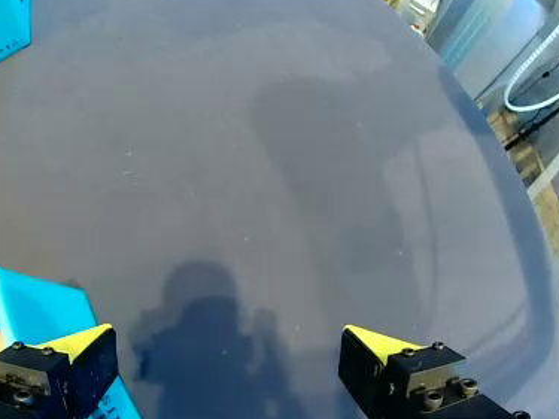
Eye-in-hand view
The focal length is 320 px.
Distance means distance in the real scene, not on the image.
[request] The spot at pixel (106, 375) from the spot at pixel (185, 228), distance? A rough figure will do. Tell me briefly.
[reply] About 213 millimetres, straight-line.
[request] The spot at pixel (367, 294) is further than the spot at pixel (106, 375) by how much? A rough figure will do. Tell me briefly.
[reply] By about 223 millimetres.
[request] Quick check: how far is the spot at pixel (94, 376) from the spot at pixel (497, 222)? A rough figure will do. Tell me briefly.
[reply] Approximately 494 millimetres.
[request] How far away does the spot at pixel (94, 376) sit from the point where this was shot? A rough figure will do. Tell me briefly.
[reply] Its depth is about 80 millimetres.
[request] The spot at pixel (185, 228): less than 100 millimetres from camera? (Y/N)
[reply] N
[request] Find the depth of the spot at pixel (66, 48). A rough figure will do. Tell me briefly.
[reply] 342 millimetres from the camera.
[request] Are the camera and the spot at pixel (497, 222) less than 260 millimetres apart? (Y/N)
[reply] N
